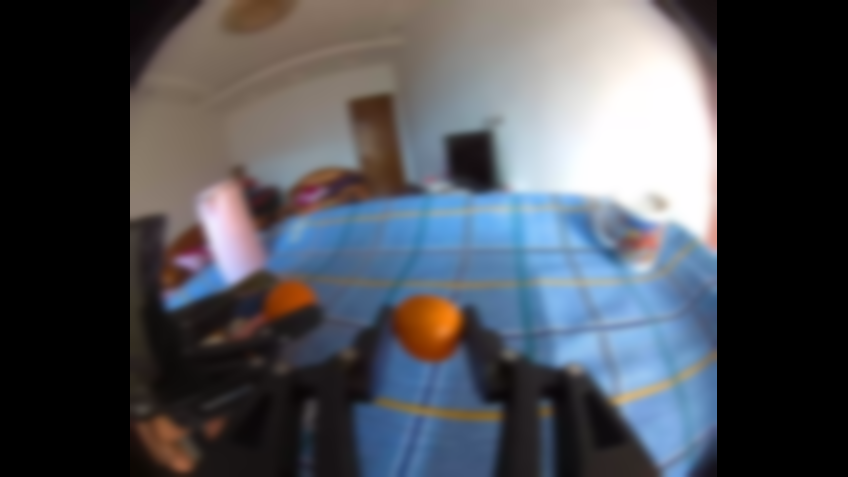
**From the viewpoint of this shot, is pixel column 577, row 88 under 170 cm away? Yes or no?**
yes

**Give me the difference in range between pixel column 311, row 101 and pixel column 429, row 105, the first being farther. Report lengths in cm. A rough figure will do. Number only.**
63

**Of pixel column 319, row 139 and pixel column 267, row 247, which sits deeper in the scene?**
pixel column 319, row 139

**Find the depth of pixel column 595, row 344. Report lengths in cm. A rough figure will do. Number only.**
15

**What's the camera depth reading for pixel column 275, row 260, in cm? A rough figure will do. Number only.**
43

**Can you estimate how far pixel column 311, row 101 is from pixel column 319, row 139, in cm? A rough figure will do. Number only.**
81

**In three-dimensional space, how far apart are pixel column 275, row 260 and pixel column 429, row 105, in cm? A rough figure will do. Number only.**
282

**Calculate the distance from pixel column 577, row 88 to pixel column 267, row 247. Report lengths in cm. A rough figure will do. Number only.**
142

